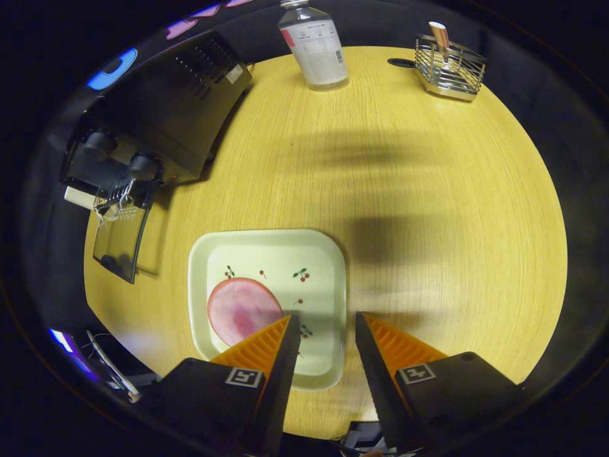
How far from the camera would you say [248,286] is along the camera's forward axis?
0.572ft

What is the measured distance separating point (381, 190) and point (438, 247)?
0.069 m

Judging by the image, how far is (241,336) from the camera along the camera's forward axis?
0.161 meters

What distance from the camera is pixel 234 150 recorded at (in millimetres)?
230

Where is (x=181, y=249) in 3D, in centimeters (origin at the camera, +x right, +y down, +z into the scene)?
(-15.3, 2.7, 22.5)

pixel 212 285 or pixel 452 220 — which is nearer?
pixel 452 220

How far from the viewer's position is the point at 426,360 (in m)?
0.068

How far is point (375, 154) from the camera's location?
0.167m

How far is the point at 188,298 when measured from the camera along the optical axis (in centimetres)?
18.5

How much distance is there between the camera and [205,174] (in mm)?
240

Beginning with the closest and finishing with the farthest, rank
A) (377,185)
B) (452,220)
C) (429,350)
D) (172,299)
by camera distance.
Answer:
1. (429,350)
2. (452,220)
3. (377,185)
4. (172,299)

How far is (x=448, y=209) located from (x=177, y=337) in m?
0.351

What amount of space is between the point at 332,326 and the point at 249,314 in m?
0.073

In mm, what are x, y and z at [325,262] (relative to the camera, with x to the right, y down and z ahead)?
(16, 30, 160)

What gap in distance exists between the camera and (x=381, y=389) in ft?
0.197

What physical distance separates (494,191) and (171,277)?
37.0 centimetres

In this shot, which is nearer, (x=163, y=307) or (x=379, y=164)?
(x=379, y=164)
